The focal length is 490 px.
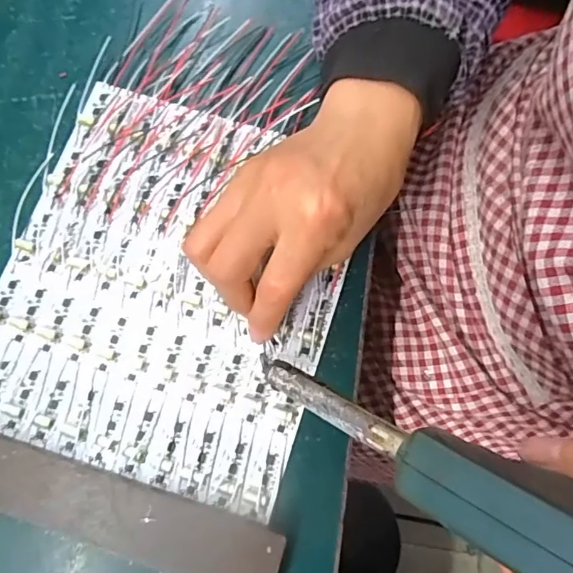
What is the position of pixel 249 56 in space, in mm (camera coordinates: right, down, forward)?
(-27, -156, 350)

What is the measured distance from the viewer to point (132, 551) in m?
0.23

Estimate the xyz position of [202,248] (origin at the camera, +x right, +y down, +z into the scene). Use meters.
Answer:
(-0.042, -0.018, 0.241)

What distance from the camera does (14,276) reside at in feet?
0.96

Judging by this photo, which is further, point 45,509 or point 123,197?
point 123,197

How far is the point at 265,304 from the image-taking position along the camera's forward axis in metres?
0.24

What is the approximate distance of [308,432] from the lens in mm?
271

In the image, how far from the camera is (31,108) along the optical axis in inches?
13.25

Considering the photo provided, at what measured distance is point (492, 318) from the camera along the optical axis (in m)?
0.34

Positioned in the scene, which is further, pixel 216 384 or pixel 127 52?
pixel 127 52

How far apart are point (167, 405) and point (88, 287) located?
87mm

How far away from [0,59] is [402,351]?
0.36 meters

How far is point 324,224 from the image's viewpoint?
22.0cm

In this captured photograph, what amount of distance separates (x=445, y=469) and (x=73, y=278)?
23.0 centimetres

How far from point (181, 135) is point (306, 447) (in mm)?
209

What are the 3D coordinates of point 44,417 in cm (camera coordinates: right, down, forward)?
(-13.5, 7.3, 26.3)

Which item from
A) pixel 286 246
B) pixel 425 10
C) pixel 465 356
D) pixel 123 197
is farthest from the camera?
pixel 465 356

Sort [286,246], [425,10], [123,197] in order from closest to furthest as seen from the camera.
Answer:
1. [286,246]
2. [425,10]
3. [123,197]

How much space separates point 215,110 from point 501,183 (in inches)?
7.49

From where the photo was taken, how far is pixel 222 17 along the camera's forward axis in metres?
0.36

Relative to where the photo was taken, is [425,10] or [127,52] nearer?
[425,10]

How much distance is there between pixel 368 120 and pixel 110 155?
165 mm

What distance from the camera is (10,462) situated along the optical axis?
0.24 m
